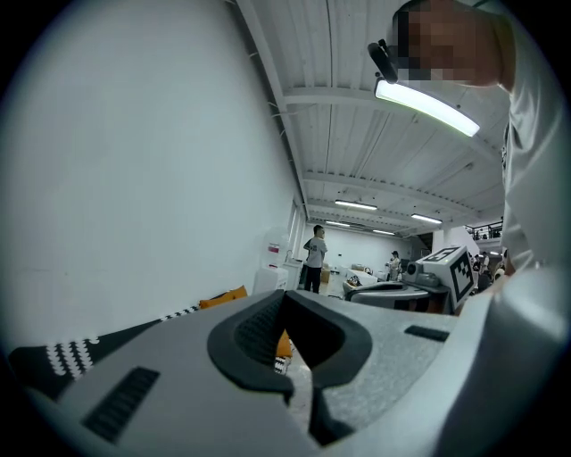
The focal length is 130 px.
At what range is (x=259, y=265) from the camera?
1.890 metres

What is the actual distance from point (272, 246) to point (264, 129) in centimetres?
151.8

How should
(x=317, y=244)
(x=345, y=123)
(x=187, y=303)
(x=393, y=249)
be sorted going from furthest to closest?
(x=393, y=249), (x=317, y=244), (x=345, y=123), (x=187, y=303)

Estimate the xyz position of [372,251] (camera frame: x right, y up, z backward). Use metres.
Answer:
(3.785, -1.075, -5.097)

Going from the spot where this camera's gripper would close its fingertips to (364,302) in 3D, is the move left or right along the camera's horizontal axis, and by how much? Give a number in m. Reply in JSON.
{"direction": "right", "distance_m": 0.085}

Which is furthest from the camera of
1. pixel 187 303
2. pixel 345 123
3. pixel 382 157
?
pixel 382 157

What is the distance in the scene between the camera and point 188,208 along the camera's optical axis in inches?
27.99

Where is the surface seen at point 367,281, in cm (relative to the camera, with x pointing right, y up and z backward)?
(277.7, -185.6, -388.7)

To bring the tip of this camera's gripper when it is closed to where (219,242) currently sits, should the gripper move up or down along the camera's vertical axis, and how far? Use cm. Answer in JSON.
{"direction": "down", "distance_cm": 7.8}

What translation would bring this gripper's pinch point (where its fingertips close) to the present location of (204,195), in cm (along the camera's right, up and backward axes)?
(-54.2, 25.8, -70.8)

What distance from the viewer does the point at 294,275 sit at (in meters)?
2.883

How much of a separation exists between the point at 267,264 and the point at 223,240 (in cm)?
90.0

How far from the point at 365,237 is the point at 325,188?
2967 mm

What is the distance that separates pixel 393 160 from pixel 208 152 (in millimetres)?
3004

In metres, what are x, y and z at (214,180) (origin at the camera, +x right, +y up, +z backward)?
(-0.502, 0.329, -0.881)

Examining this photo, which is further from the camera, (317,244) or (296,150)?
(317,244)

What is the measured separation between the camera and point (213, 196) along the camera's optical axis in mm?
901

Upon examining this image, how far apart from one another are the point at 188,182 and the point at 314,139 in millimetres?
2261

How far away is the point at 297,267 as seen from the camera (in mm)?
2889

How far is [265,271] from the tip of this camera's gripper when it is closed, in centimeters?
172.2

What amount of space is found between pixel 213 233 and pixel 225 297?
1.702ft

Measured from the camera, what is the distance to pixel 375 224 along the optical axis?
5.050 metres

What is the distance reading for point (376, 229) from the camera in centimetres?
503.1

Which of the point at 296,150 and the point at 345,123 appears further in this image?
the point at 296,150

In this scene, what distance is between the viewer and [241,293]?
115.6 centimetres

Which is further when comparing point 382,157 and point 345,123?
point 382,157

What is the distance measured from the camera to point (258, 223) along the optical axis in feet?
5.575
